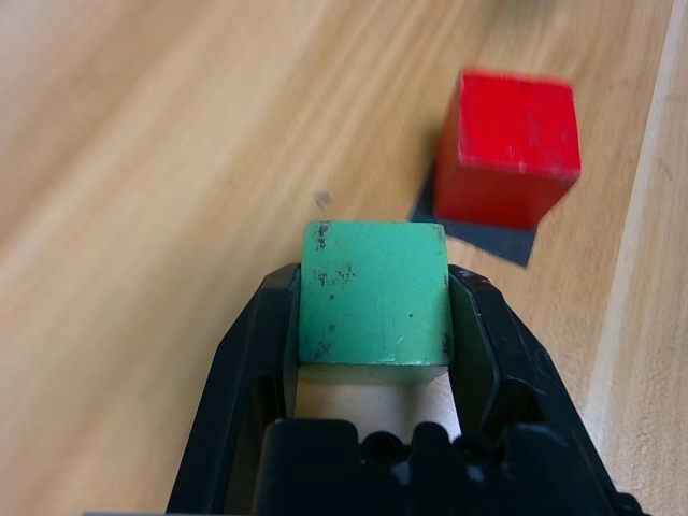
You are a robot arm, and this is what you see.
The camera is separated from point (507,65) by 20 cm.
The camera sees point (240,88) at a depth of 20 cm.
Judging by eye, point (215,94) is 20 cm from the camera.
Seen from the camera, point (569,347) lies at a depth of 15 cm.
The actual distance between point (569,347) and point (507,65) is close to 13 cm.
Between point (639,214) and point (299,436), the one closer to the camera is point (299,436).
The distance of point (323,100) from point (639,214) is about 14 cm.
A string stretched from point (240,88) to point (299,436) would measure 18 cm.
